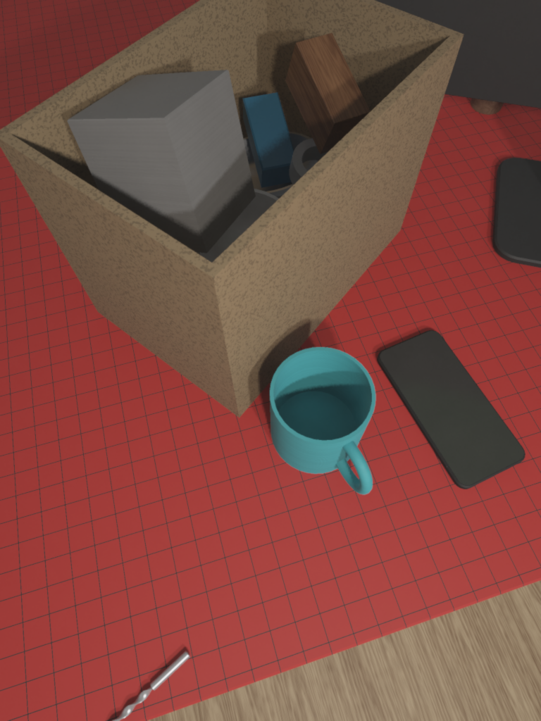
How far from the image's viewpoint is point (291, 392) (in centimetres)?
46.2

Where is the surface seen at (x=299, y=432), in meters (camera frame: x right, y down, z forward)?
(0.028, 0.068, 0.456)

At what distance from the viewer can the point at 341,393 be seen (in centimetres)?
45.8

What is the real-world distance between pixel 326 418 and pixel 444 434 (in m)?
0.109

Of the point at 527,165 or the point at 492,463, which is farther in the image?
the point at 527,165

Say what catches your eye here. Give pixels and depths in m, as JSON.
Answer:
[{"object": "mug", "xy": [322, 411], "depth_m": 0.465}, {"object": "box", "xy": [170, 153], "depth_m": 0.315}]

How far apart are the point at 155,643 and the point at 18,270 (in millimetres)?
419

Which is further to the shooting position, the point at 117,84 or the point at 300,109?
the point at 300,109

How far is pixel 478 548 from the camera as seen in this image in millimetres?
410

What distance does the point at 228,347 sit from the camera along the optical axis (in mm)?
347

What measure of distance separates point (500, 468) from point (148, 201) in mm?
373

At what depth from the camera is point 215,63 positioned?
451 mm

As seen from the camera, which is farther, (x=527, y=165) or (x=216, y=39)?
(x=527, y=165)

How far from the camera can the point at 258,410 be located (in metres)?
0.471

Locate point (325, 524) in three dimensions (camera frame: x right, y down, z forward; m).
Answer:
(0.048, 0.143, 0.421)

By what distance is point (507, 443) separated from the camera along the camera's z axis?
1.459ft

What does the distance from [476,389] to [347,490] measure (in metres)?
0.162

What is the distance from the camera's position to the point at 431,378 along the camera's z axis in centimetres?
47.6
